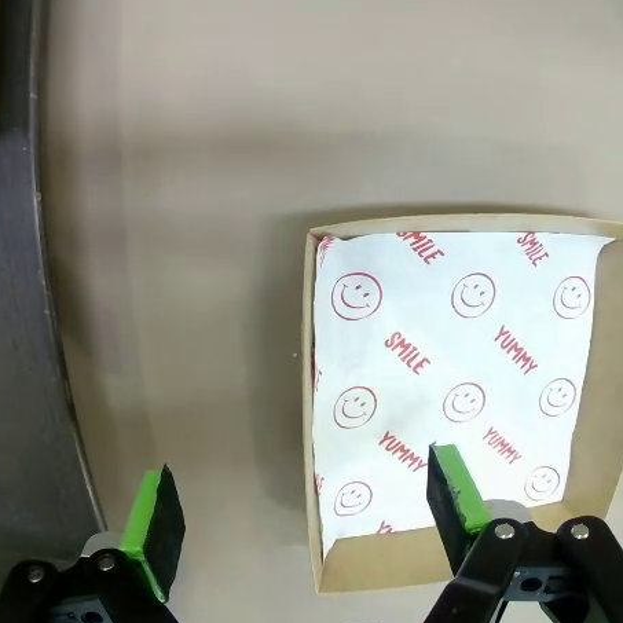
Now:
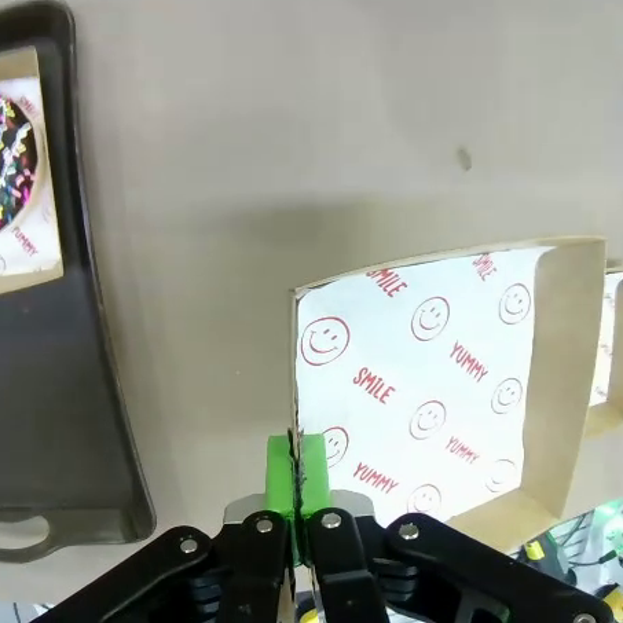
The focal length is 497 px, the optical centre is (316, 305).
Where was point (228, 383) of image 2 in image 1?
[276, 371]
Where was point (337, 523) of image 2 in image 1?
on the gripper
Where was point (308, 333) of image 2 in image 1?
moved
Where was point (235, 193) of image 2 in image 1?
[325, 9]
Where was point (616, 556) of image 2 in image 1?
out of view
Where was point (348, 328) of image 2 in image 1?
moved
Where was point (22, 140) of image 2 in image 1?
out of view
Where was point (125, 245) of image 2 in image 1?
[106, 91]
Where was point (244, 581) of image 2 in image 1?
on the gripper
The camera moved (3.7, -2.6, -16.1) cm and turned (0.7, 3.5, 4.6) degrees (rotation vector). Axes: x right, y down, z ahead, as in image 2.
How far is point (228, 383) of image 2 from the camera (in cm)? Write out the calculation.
Match in image 1: (276, 371)
Lens distortion: small
Without the rotation = (276, 371) rotated by (-0.7, -3.5, -4.6) degrees = (251, 382)
Disparity in x = 251 - 228 = 23 px
Pixels from centre = 251 - 316 = -65 px
Depth = (focal length · move right - pixels from centre · move ahead) / disparity = (497 · 3.7 - (-65) · (-16.1)) / 23 = (1838.9 - 1046.5) / 23 = 792.4 / 23 = 34.5 cm
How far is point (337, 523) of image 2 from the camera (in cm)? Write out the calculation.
Match in image 1: it moves with the camera, so can't triangulate
Depth by eye ≈ 9.8 cm
